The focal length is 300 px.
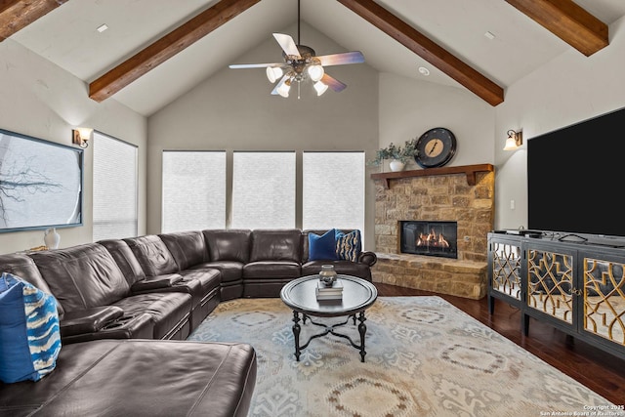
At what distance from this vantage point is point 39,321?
1.30 meters

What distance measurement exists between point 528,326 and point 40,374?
3.64m

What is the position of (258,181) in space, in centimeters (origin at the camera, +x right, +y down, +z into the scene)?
(-96, -49, 529)

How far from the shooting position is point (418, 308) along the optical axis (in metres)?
3.52

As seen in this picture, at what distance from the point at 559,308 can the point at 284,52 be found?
10.8 feet

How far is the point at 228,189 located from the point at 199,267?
1695 mm

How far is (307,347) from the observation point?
2498 millimetres

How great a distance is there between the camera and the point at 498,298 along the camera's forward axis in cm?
332

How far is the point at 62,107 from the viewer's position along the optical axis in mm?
3330

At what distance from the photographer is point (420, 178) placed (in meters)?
4.79

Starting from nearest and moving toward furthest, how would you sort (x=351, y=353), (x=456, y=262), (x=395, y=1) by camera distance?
1. (x=351, y=353)
2. (x=395, y=1)
3. (x=456, y=262)

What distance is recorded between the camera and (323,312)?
2.20m

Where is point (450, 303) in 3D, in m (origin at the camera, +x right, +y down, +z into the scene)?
(1.74, 1.19, 3.74)

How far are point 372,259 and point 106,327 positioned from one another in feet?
9.87

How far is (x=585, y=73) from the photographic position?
2.74 m

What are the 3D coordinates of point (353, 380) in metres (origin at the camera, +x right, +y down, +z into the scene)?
(0.28, 1.19, 2.05)

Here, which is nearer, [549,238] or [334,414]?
[334,414]

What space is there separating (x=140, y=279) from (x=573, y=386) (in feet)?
12.0

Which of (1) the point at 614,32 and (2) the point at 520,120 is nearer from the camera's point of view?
(1) the point at 614,32

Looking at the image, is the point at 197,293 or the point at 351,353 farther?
the point at 197,293

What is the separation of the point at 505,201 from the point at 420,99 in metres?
2.10

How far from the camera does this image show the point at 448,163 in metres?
4.62

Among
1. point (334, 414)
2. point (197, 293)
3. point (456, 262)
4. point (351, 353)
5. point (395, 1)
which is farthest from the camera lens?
point (456, 262)
